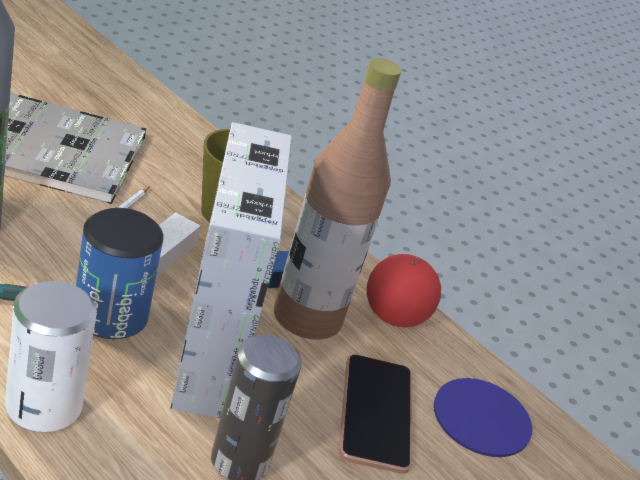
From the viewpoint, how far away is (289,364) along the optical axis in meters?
0.826

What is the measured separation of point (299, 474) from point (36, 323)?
27.1cm

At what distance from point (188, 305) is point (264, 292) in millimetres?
224

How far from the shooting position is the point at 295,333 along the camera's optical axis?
1060 mm

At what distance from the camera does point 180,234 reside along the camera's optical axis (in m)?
1.105

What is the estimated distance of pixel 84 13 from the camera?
3282mm

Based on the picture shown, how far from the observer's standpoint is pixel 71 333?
2.680ft

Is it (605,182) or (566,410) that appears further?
(605,182)

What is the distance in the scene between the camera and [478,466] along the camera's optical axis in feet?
3.196

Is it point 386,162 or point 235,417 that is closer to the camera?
point 235,417

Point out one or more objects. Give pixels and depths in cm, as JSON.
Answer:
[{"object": "coaster", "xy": [482, 417], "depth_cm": 102.3}, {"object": "can", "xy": [255, 407], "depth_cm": 83.0}]

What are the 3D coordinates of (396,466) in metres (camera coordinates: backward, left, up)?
(-0.938, -0.070, -0.207)

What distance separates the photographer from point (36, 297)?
83.5cm

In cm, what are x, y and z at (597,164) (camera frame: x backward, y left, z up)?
(-330.4, -89.5, 24.4)

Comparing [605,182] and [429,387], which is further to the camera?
[605,182]

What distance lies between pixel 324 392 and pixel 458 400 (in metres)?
0.140

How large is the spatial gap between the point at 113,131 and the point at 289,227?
251 millimetres

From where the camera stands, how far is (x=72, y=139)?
1.220 m
